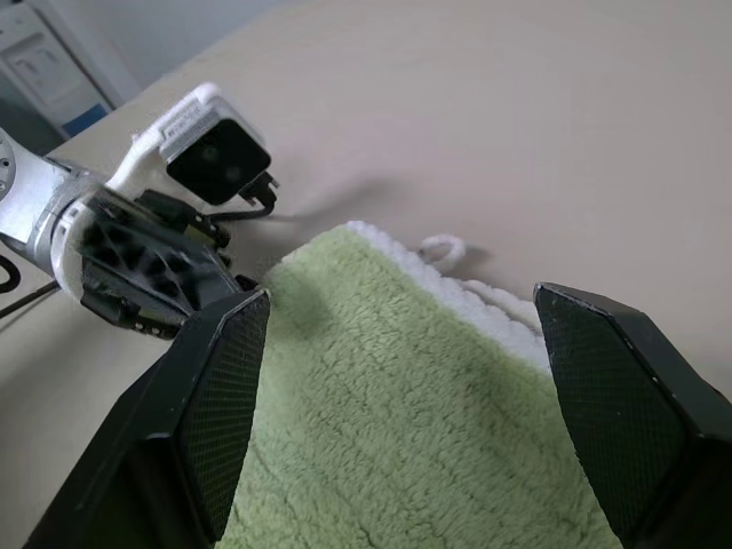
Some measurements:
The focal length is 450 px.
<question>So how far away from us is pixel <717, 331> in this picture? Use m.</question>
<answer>0.136 m</answer>
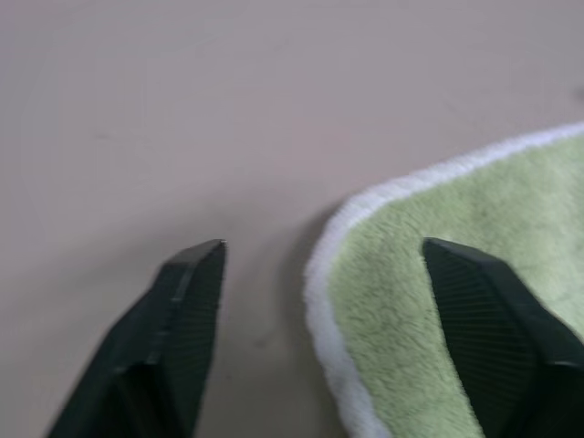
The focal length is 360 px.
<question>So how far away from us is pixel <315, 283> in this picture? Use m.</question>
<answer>0.129 m</answer>
